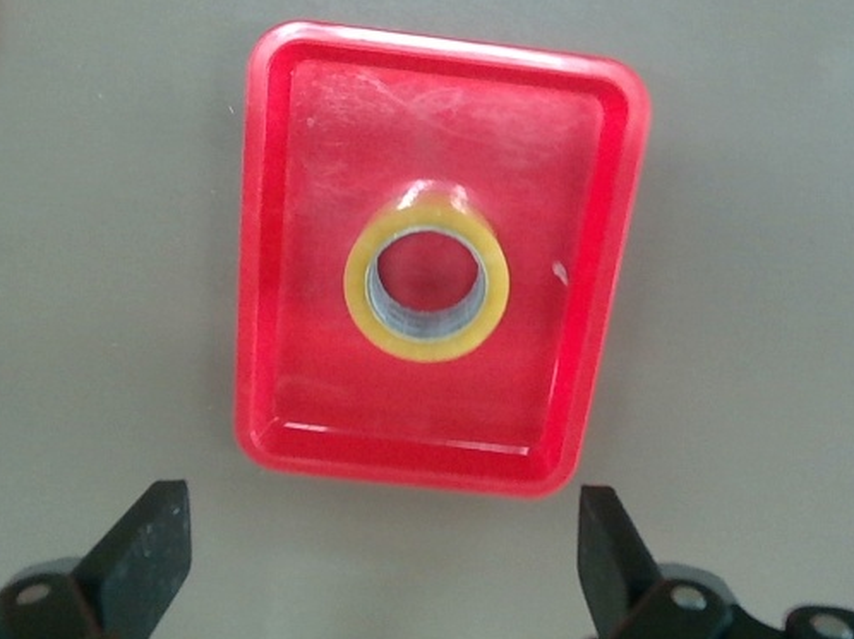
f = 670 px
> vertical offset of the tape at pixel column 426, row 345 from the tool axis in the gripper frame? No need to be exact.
3 cm down
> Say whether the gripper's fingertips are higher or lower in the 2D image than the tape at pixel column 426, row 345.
lower
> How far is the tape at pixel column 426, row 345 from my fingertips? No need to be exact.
approx. 30 cm
